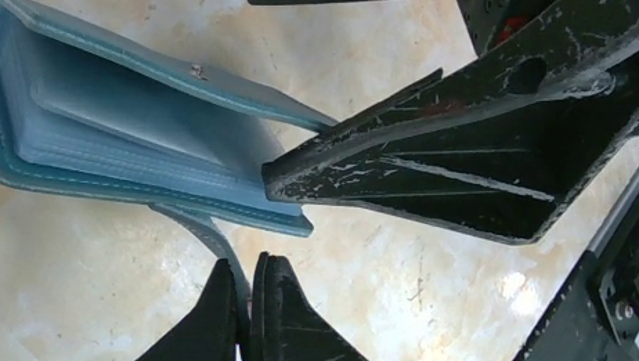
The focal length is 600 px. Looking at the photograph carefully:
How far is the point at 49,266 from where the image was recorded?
0.19 meters

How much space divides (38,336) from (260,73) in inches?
5.30

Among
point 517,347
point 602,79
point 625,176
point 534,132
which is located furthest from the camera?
point 625,176

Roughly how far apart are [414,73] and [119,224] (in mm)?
178

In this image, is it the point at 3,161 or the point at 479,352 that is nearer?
the point at 3,161

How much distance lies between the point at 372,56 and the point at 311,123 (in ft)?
0.44

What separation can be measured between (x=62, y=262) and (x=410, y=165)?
119 millimetres

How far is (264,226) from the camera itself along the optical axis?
18.6 centimetres

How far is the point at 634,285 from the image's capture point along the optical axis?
0.45 metres

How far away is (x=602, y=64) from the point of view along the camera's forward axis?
12.3 cm

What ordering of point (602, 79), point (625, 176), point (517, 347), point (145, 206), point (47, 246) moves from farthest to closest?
1. point (625, 176)
2. point (517, 347)
3. point (145, 206)
4. point (47, 246)
5. point (602, 79)

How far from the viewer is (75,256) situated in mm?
197

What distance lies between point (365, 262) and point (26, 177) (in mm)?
186

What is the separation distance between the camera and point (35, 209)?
7.42 inches

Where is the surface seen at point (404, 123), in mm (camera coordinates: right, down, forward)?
(20, -14, 151)

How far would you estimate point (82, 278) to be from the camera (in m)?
0.20

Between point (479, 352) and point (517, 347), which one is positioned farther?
point (517, 347)

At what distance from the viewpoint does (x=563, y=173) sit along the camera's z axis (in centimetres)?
16.1

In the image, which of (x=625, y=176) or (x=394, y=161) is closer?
(x=394, y=161)

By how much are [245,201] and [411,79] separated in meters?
0.17

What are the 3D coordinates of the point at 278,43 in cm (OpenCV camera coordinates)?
(-1.8, -5.9, 25.9)

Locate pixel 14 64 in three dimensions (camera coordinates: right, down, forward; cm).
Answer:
(-7.6, -2.9, 14.1)

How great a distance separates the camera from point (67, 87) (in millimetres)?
139
